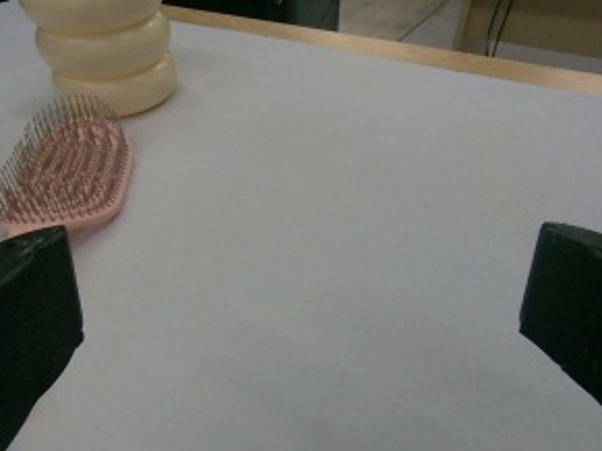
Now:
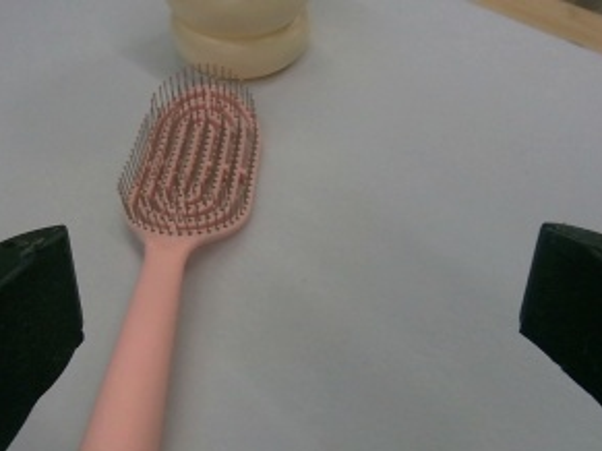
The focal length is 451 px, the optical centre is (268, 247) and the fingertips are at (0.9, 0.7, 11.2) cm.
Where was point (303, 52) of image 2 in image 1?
[174, 91]
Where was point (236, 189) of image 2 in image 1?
[105, 189]
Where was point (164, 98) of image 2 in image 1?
[38, 126]
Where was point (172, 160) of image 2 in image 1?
[44, 175]
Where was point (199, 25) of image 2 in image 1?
[74, 73]
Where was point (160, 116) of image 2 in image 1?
[34, 142]
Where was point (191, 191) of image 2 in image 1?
[60, 193]
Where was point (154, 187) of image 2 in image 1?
[25, 196]
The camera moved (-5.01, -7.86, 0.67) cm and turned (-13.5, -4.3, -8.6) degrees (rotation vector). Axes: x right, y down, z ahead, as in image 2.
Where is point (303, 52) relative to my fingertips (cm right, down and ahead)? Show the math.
Match in image 1: (174, 91)
Lens distortion: small
Corrected for the turn = (174, 91) rotated by (13.5, 4.3, 8.6) degrees = (235, -50)
Parallax in y = -50 - 52 = -102 px
Pixels from centre = -50 - 247 = -297 px
Depth = (focal length * move down - pixels from centre * move ahead) / parallax = (451 * (-7.86) - (-297) * 0.67) / (-102) = (-3544.86 - (-198.99)) / (-102) = -3345.87 / (-102) = 32.8 cm
Right of the camera = (x - centre x) * depth / focal length = (303 - 268) * 32.8 / 451 = 2.5 cm
Down from the camera = (y - centre y) * depth / focal length = (52 - 247) * 32.8 / 451 = -14.2 cm
From the fingertips = (right, down, depth) - fingertips = (2.5, -14.2, 32.8) - (0.9, 0.7, 11.2) = (1.6, -14.9, 21.6) cm
Between the fingers? no
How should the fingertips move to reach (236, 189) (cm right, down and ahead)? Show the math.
Match in image 1: (105, 189)
Lens distortion: small
Corrected for the turn = (105, 189) rotated by (13.5, 4.3, 8.6) degrees = (152, 56)
Parallax in y = 56 - 189 = -133 px
Pixels from centre = 56 - 247 = -191 px
Depth = (focal length * move down - pixels from centre * move ahead) / parallax = (451 * (-7.86) - (-191) * 0.67) / (-133) = (-3544.86 - (-127.97)) / (-133) = -3416.89 / (-133) = 25.7 cm
Right of the camera = (x - centre x) * depth / focal length = (236 - 268) * 25.7 / 451 = -1.8 cm
Down from the camera = (y - centre y) * depth / focal length = (189 - 247) * 25.7 / 451 = -3.3 cm
From the fingertips = (right, down, depth) - fingertips = (-1.8, -3.3, 25.7) - (0.9, 0.7, 11.2) = (-2.7, -4.0, 14.5) cm
Between the fingers? no
